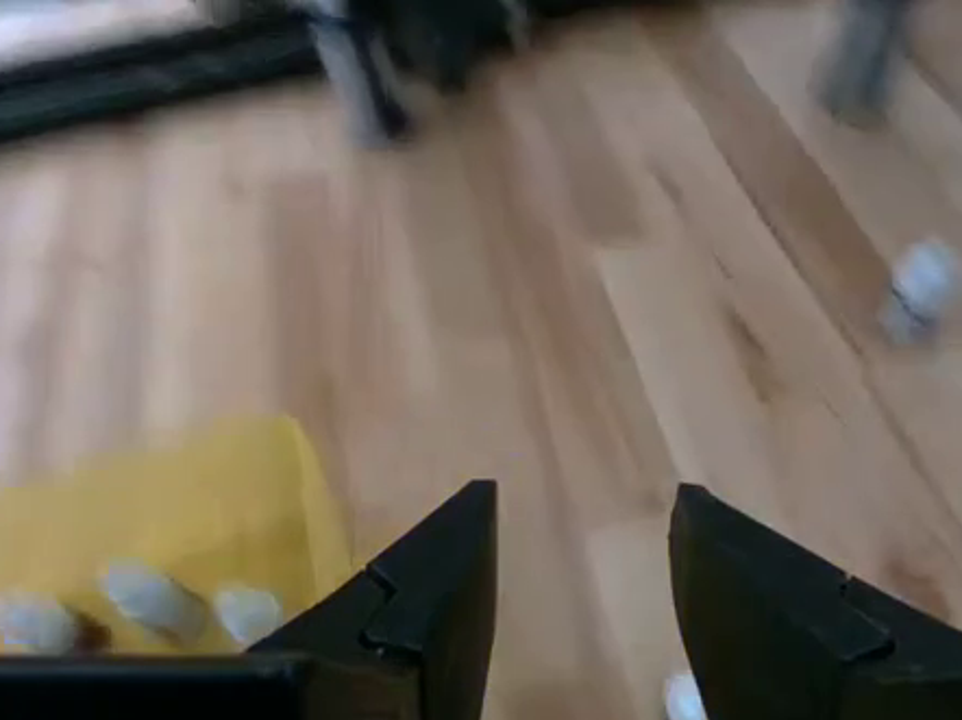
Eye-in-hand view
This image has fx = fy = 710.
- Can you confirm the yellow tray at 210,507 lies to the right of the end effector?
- Nope.
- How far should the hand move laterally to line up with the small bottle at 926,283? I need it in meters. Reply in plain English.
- The lateral offset of the small bottle at 926,283 from the gripper fingertips is 0.152 m right.
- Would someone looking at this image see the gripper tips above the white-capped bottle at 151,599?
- Yep.
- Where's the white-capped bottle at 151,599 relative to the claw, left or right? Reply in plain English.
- Horizontally, the white-capped bottle at 151,599 is offset from the gripper to the left.
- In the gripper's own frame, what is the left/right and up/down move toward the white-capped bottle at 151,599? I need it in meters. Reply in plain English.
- In the gripper's frame, pointing the fingers straight at the white-capped bottle at 151,599 calls for a shift of 0.137 m left and 0.087 m down.
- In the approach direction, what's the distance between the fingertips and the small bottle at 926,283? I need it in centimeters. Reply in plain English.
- The fingertips would come level with the small bottle at 926,283 after a forward move of 19.3 cm.
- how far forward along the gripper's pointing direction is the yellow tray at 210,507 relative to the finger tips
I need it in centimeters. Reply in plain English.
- The approach-axis offset between the TCP and the yellow tray at 210,507 is 16.2 cm.
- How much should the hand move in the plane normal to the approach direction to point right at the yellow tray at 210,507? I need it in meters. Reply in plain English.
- Aligning the claw with the yellow tray at 210,507 in the end effector's frame takes 0.145 m left and 0.087 m down.
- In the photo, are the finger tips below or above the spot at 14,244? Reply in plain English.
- The finger tips appear below the spot at 14,244 in the photo.
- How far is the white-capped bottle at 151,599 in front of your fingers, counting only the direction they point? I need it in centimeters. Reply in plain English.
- Along the gripper's pointing direction, the white-capped bottle at 151,599 lies ahead of the fingertips by 9.9 cm.
